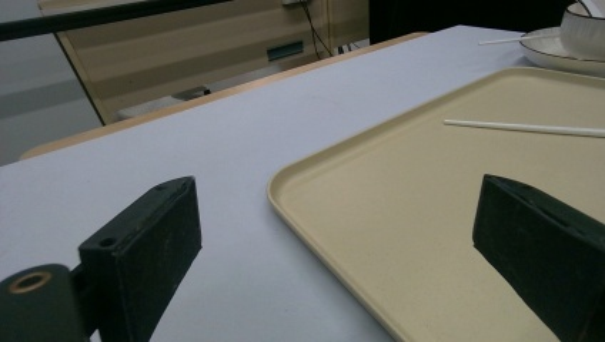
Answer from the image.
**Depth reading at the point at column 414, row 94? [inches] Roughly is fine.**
15 in

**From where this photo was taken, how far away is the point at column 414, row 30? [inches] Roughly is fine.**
51 in

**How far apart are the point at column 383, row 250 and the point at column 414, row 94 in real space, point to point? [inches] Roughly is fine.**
10 in

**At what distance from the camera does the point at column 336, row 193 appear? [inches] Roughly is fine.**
10 in

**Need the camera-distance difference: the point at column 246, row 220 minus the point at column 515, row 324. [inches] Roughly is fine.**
3 in

